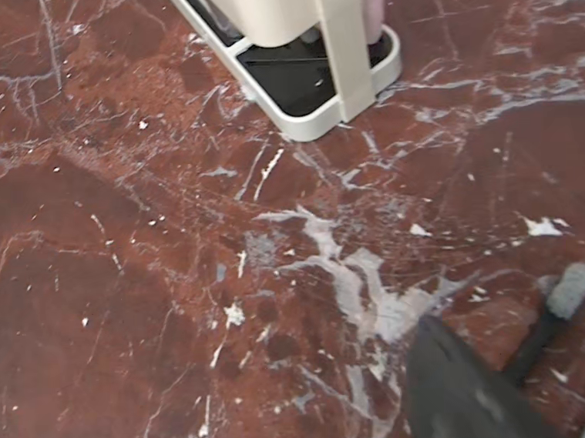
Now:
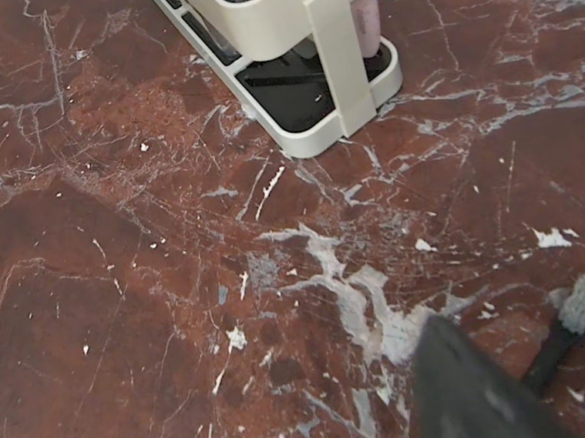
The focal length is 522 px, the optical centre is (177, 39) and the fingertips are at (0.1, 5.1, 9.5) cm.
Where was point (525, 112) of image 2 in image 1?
[521, 104]
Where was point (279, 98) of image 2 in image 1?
[278, 81]
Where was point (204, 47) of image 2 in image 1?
[204, 26]
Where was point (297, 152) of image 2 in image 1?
[296, 135]
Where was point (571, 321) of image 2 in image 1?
[559, 307]
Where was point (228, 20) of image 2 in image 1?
[237, 5]
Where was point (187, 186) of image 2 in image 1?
[186, 165]
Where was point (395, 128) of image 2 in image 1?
[394, 114]
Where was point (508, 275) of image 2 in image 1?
[500, 261]
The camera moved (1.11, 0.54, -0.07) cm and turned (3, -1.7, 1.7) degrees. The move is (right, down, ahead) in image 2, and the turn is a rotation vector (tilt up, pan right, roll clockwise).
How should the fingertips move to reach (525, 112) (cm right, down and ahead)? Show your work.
In image 1: (521, 104)
Lens distortion: small
Corrected for the turn = (521, 104) rotated by (-3, 1.7, -1.7) degrees = (549, 123)
Parallax in x = 549 - 525 = 24 px
Pixels from centre = 549 - 177 = 372 px
Depth = (focal length * move right - pixels from centre * move ahead) / parallax = (522 * 1.11 - 372 * (-0.07)) / 24 = (579.42 - (-26.04)) / 24 = 605.46 / 24 = 25.2 cm
Right of the camera: about 16.8 cm
Down from the camera: about 3.3 cm
Offset = (right, down, depth) - fingertips = (16.8, 3.3, 25.2) - (0.1, 5.1, 9.5) = (16.7, -1.8, 15.7) cm
If I closed now, would that point be between the fingertips? no
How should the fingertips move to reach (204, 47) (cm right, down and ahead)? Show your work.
In image 1: (204, 26)
Lens distortion: small
Corrected for the turn = (204, 26) rotated by (-3, 1.7, -1.7) degrees = (220, 52)
Parallax in x = 220 - 204 = 16 px
Pixels from centre = 220 - 177 = 43 px
Depth = (focal length * move right - pixels from centre * move ahead) / parallax = (522 * 1.11 - 43 * (-0.07)) / 16 = (579.42 - (-3.01)) / 16 = 582.43 / 16 = 36.4 cm
Right of the camera = (x - centre x) * depth / focal length = (204 - 177) * 36.4 / 522 = 1.9 cm
Down from the camera = (y - centre y) * depth / focal length = (47 - 39) * 36.4 / 522 = 0.6 cm
Offset = (right, down, depth) - fingertips = (1.9, 0.6, 36.4) - (0.1, 5.1, 9.5) = (1.8, -4.5, 26.9) cm
If I closed now, would that point be between the fingertips? no
